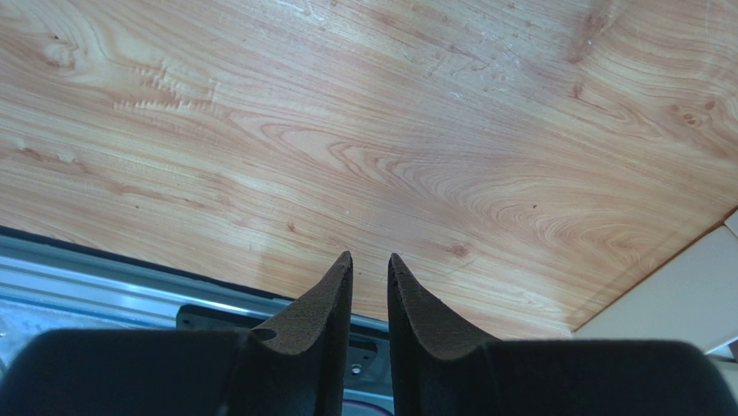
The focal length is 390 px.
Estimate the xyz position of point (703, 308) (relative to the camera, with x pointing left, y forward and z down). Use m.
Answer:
(-0.243, 0.274, 0.073)

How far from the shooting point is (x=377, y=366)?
42.4 centimetres

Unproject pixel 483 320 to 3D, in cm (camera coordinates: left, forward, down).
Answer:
(-11.1, 37.0, 10.9)

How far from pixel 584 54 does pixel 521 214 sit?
115 mm

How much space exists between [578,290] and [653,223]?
0.284 ft

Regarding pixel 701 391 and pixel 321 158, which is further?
pixel 321 158

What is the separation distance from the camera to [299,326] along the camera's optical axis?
77mm

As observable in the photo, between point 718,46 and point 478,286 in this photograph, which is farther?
point 478,286

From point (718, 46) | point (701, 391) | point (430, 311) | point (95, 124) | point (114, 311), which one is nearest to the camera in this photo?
point (701, 391)

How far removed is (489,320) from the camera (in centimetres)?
37.0

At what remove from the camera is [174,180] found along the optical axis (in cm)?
26.8

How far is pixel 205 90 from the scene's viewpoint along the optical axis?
222 mm

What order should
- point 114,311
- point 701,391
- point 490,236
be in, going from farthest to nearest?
point 114,311
point 490,236
point 701,391

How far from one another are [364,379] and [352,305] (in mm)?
136

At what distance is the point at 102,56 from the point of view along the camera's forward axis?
211 mm

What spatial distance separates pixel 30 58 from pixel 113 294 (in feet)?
0.733

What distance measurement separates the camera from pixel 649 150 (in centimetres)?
23.9

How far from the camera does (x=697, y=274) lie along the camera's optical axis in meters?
0.282

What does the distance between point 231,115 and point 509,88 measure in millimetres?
163

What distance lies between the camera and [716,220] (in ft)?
0.904

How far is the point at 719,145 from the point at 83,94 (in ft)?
1.266

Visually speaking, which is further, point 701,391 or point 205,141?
point 205,141

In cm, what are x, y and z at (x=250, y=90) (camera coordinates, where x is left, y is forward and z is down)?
(6.8, 22.1, -6.7)
